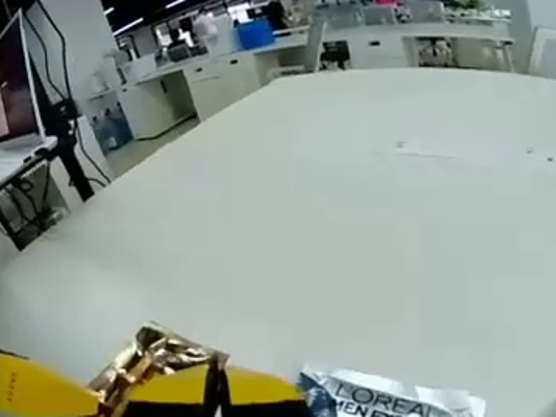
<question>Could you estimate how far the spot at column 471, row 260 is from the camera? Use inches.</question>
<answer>9 in from the camera.</answer>
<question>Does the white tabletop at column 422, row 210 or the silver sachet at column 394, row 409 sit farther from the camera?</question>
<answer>The white tabletop lies farther out.</answer>
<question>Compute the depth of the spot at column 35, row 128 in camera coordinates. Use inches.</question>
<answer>Around 17 in.</answer>
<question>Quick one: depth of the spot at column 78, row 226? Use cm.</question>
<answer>I'd say 44 cm.</answer>
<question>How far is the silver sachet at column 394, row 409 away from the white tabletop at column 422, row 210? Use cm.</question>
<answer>Somewhere around 20 cm.</answer>
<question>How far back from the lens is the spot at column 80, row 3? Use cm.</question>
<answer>Approximately 319 cm.</answer>
